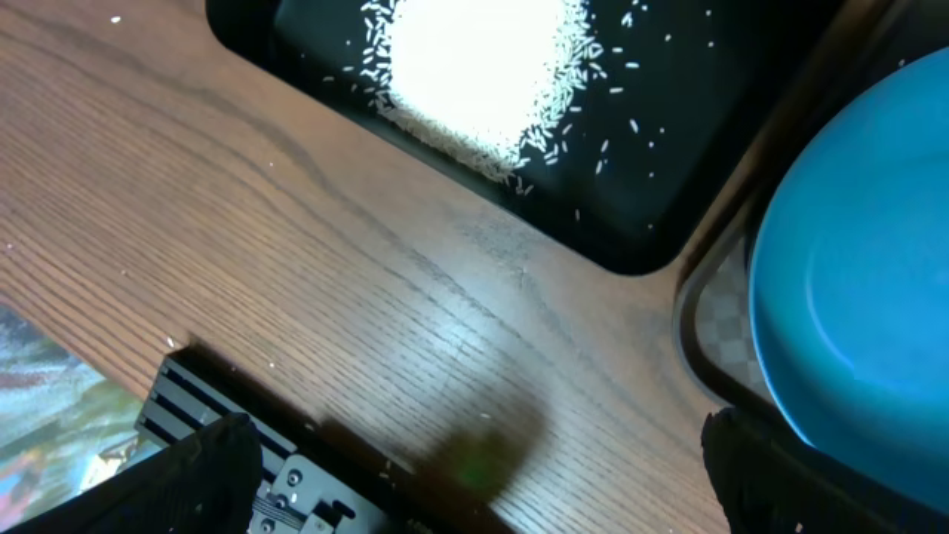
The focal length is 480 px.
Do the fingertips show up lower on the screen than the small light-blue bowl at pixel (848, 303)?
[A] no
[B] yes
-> [B] yes
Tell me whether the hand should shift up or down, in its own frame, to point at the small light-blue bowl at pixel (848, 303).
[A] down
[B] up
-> [A] down
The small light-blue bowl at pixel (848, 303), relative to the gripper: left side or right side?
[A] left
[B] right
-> [B] right
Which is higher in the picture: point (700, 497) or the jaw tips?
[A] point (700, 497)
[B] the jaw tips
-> [B] the jaw tips
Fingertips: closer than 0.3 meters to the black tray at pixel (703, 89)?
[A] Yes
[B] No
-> [A] Yes
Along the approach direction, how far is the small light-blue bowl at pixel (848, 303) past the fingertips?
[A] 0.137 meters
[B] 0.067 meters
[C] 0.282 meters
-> [A] 0.137 meters
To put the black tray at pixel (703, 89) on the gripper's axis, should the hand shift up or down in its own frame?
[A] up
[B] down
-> [A] up
